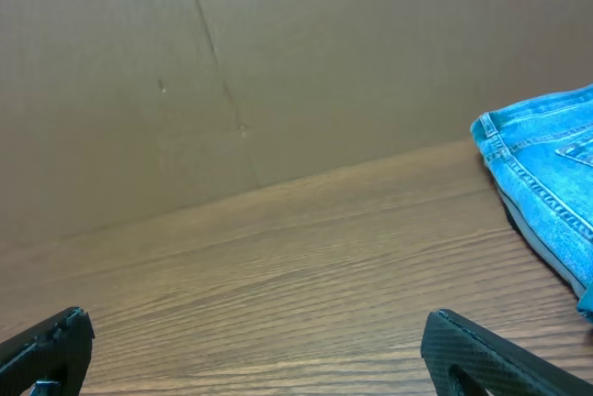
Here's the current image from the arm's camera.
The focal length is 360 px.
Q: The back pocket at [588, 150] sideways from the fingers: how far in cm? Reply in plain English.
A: 34.0 cm right, roughly.
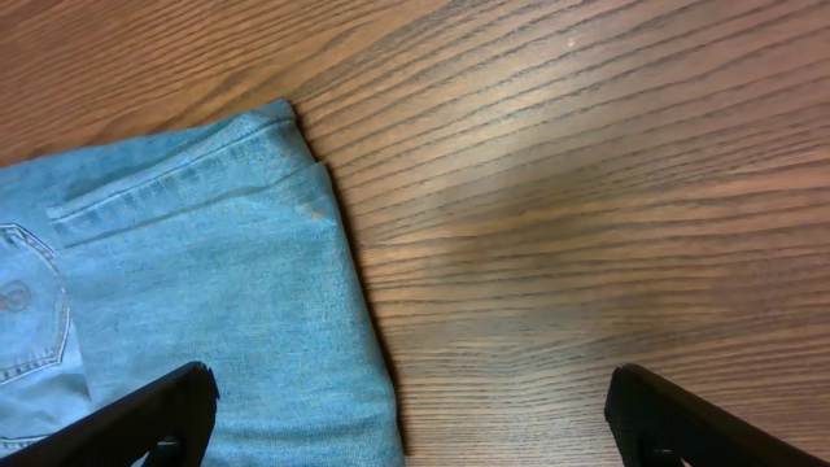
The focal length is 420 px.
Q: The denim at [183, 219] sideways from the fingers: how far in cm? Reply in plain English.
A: 14.7 cm left, roughly.
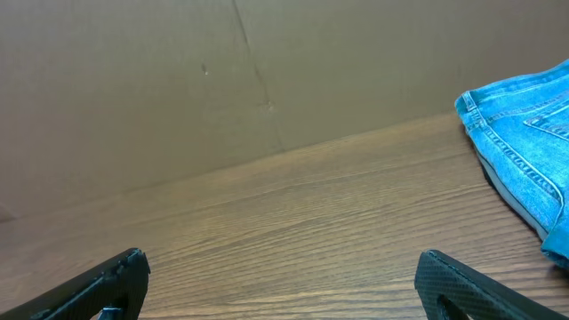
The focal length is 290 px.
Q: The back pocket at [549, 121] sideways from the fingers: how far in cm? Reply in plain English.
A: 34.0 cm right, roughly.
